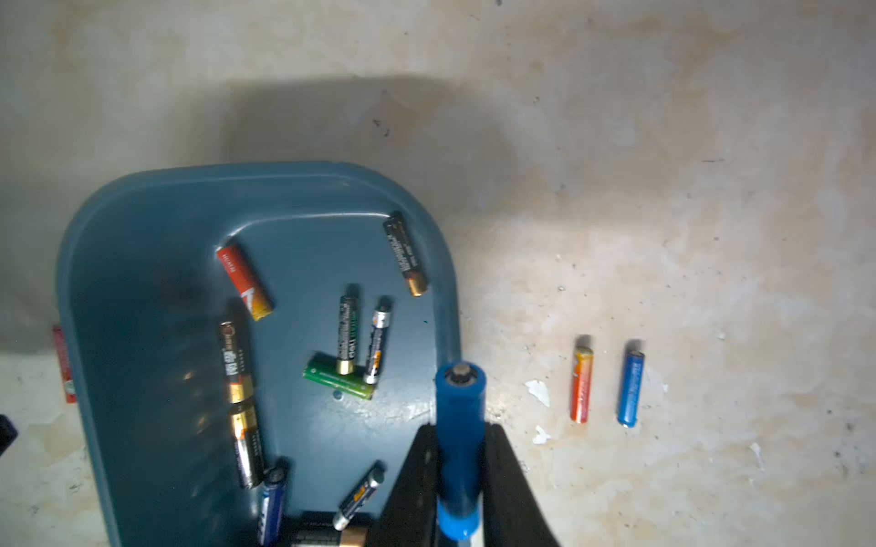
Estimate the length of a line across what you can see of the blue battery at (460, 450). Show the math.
True size ≈ 1.1 cm
Edges: (439, 450), (480, 450)
Apparent size = 480 - 439 = 41 px
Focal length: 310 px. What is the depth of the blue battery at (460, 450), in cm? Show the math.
Depth = focal length × true size / apparent size = 310 × 1.1 / 41 = 8.3 cm
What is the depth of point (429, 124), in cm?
17.4
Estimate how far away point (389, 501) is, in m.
0.065
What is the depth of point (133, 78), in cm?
17.5
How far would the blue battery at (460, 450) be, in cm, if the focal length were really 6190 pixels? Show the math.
Depth = focal length × true size / apparent size = 6190 × 1.1 / 41 = 166.1 cm
